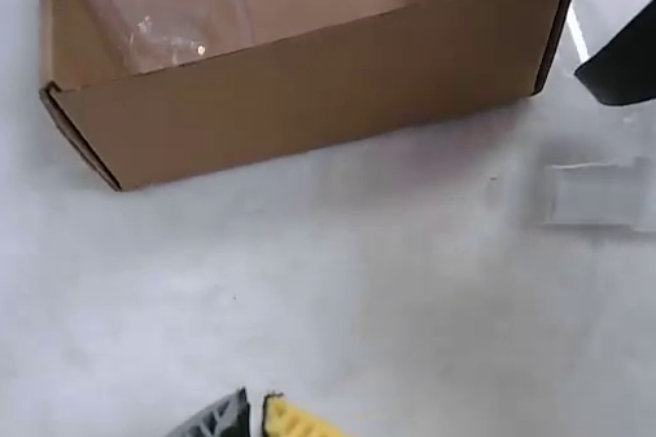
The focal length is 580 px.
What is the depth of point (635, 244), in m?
0.180
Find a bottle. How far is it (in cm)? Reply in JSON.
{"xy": [597, 192], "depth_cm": 17.7}
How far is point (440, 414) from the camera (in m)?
0.168
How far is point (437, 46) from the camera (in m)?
0.177
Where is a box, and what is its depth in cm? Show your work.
Location: (301, 101)
Endpoints: (40, 87), (542, 87)
Span in the image = 542 - 40 = 502 px
True span ≈ 16.4 cm
Distance = focal length * true span / span in the image = 580 * 16.4 / 502 = 18.9 cm
